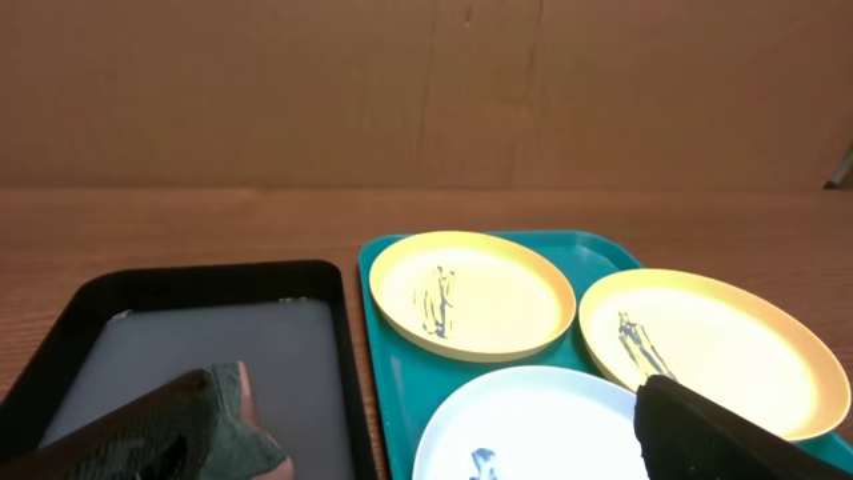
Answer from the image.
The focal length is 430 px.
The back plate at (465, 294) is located 0.32 m from the end effector's fingertips.
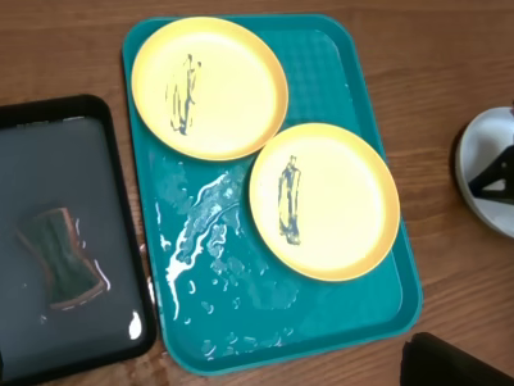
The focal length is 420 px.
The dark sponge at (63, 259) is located 0.36 m from the end effector's fingertips.
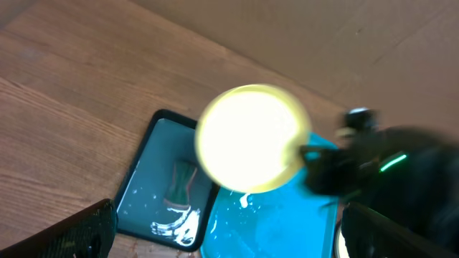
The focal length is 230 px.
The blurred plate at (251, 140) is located 0.31 m from the end effector's fingertips.
